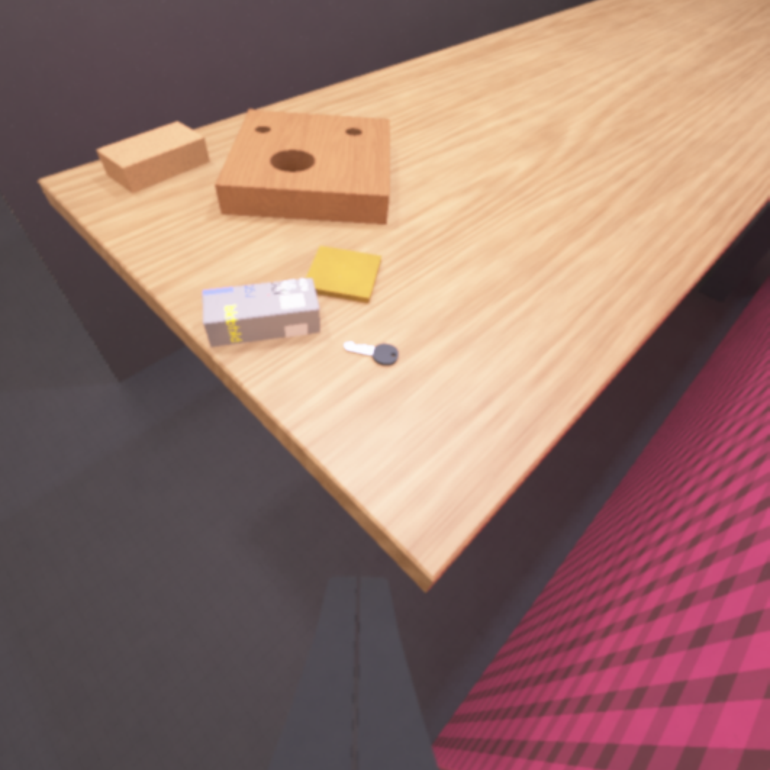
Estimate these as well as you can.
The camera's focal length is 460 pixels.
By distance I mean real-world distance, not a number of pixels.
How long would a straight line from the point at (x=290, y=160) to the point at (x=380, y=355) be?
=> 28 cm
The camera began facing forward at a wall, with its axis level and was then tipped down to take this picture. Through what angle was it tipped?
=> 53 deg
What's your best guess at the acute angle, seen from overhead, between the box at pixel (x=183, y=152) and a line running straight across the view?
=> 50 deg
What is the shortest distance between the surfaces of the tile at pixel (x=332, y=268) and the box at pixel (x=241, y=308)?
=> 1 cm
